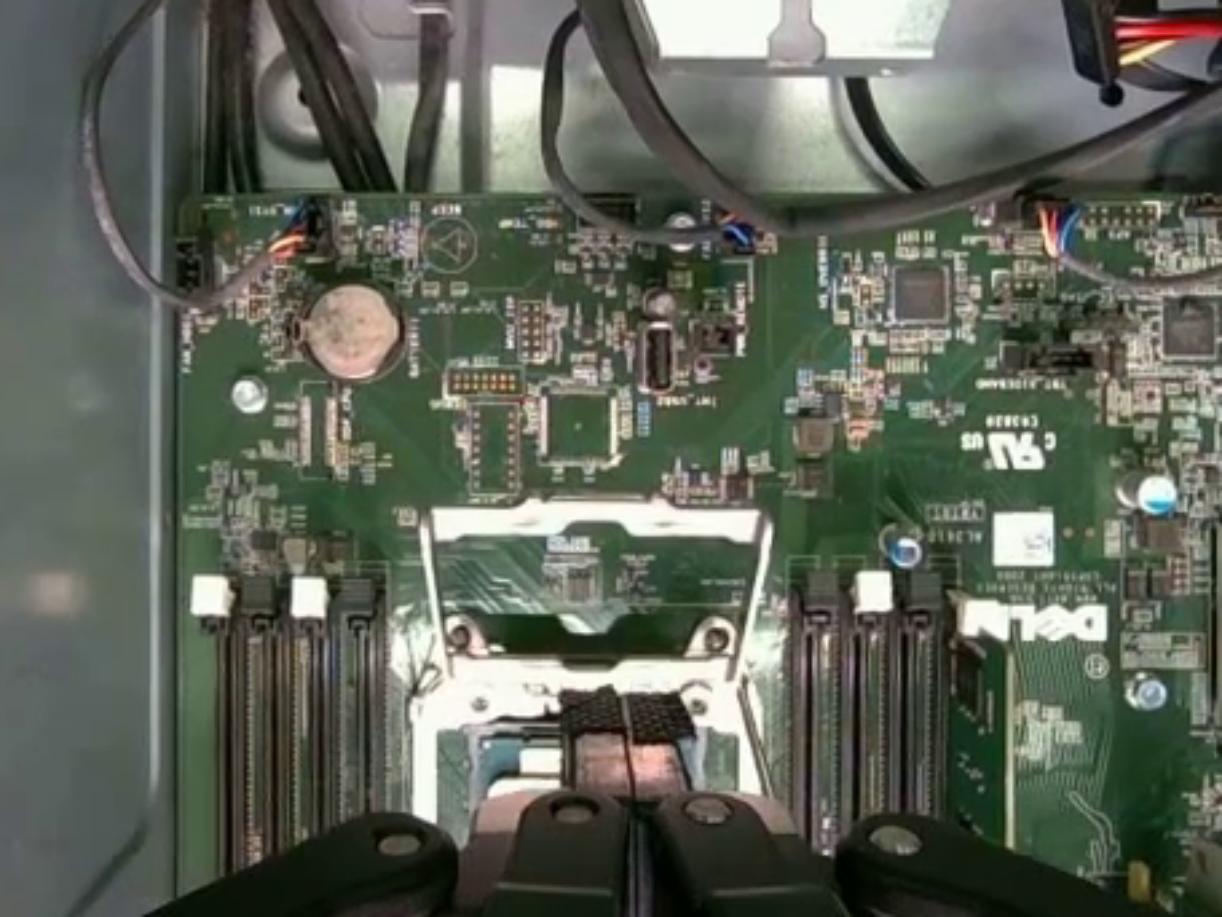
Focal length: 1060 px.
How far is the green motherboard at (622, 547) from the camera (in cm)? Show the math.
True size ~ 22.6 cm
Endpoints: (181, 536), (1215, 562)
Size in the image = sqrt((1215 - 181)**2 + (562 - 536)**2) = 1034 px
Depth = focal length * true size / size in the image = 1060 * 22.6 / 1034 = 23.2 cm
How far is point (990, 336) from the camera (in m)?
0.229
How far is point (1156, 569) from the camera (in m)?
0.226
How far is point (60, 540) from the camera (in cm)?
18.6
